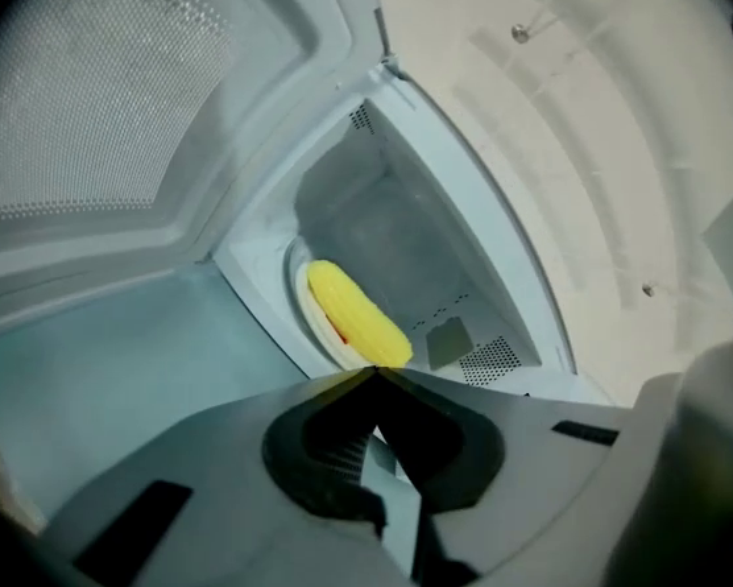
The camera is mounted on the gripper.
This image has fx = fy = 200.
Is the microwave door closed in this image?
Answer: No, the door is open.
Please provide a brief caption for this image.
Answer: Gripper before an open microwave holding a yellow object
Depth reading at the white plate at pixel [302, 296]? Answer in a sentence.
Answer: Looking through the camera, the white plate at pixel [302, 296] is about 8.6 inches away.
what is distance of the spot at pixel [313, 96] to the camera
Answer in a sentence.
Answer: The camera is separated from the spot at pixel [313, 96] by 3.6 inches.
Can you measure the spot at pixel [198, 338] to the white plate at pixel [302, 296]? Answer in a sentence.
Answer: The actual distance between the spot at pixel [198, 338] and the white plate at pixel [302, 296] is close to 4.4 inches.
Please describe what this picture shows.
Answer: A gripper with dark fingertips is positioned in front of an open white microwave that contains a yellow, corn-like object on a white plate.
